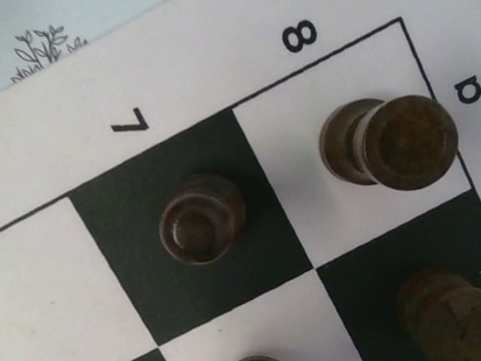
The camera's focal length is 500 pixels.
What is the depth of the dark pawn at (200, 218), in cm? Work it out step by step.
Real size ~ 1.2 cm
Endpoints: (168, 203), (236, 236)
Size in pixels = sqrt((236 - 168)**2 + (236 - 203)**2) = 76 px
Distance from the camera = focal length * real size / size in pixels = 500 * 1.2 / 76 = 7.9 cm
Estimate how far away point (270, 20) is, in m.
0.095
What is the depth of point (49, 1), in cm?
9.4
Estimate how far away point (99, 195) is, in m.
0.100
